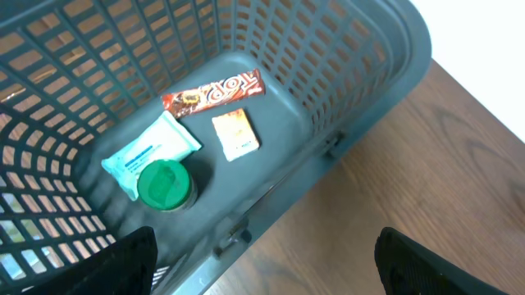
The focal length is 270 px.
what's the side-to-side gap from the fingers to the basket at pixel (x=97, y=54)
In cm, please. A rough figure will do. Left: 20 cm.
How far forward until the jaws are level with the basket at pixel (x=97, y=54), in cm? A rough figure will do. Approximately 26 cm.
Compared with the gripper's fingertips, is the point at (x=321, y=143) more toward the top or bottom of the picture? Top.
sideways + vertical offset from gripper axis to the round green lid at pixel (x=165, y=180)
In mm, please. Left: 128 mm / down: 118 mm.
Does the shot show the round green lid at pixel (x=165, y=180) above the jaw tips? Yes.
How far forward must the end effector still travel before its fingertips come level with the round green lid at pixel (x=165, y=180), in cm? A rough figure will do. Approximately 22 cm.
